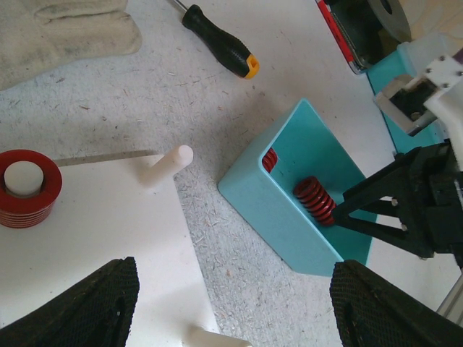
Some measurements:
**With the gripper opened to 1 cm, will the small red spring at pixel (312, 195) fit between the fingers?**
no

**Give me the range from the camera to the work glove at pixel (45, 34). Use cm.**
~19 cm

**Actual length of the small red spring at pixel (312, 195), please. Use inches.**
~2 in

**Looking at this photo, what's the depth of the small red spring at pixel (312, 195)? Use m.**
~0.30 m

